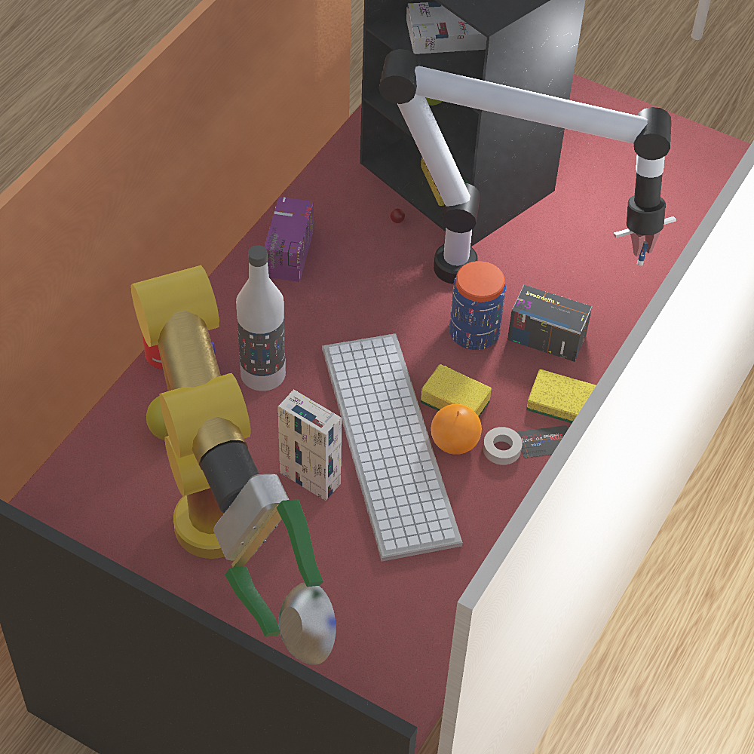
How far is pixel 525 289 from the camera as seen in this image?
276.4cm

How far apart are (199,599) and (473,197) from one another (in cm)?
83.1

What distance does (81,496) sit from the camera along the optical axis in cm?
257.1

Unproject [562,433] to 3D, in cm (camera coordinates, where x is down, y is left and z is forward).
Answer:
(9.3, -30.7, 267.4)

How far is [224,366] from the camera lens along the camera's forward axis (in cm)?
274.1

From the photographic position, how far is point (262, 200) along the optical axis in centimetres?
345.5

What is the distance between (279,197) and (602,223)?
595mm

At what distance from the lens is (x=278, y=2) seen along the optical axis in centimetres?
313.0

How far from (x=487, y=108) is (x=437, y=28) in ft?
0.78

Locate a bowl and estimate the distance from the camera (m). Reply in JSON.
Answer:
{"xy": [308, 623], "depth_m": 2.003}

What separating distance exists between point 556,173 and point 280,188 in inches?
29.86

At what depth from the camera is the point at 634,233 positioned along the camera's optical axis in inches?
108.38

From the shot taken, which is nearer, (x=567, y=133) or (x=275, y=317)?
(x=275, y=317)

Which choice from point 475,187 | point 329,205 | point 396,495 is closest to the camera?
point 396,495

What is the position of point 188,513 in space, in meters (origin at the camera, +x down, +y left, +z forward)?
(0.212, 0.291, 2.501)

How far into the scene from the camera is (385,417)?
266.4 cm

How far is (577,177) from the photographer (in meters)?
3.05

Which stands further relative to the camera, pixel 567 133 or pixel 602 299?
pixel 567 133
